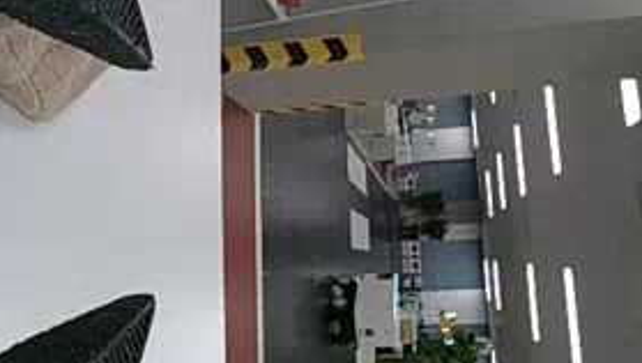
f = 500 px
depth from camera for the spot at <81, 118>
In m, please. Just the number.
0.407

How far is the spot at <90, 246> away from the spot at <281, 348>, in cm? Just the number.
331.8

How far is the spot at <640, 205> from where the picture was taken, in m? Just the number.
3.707

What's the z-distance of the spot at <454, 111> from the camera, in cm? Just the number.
1289.5

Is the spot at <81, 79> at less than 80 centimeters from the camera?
Yes

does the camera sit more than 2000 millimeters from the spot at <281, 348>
Yes

